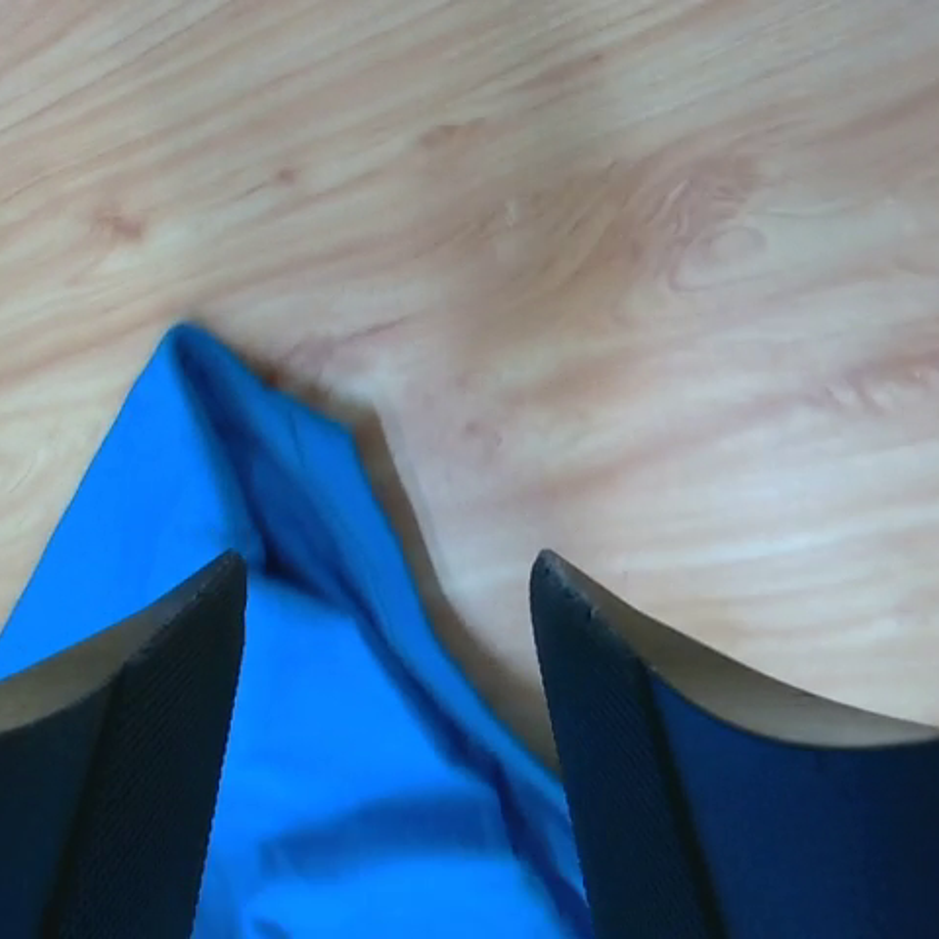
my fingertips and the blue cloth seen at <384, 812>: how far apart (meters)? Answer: 0.159 m.
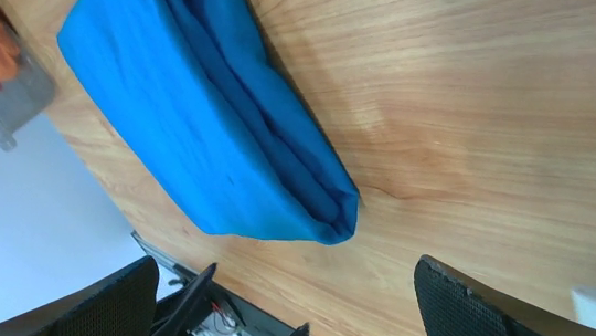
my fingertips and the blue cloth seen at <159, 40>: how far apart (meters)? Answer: 0.131 m.
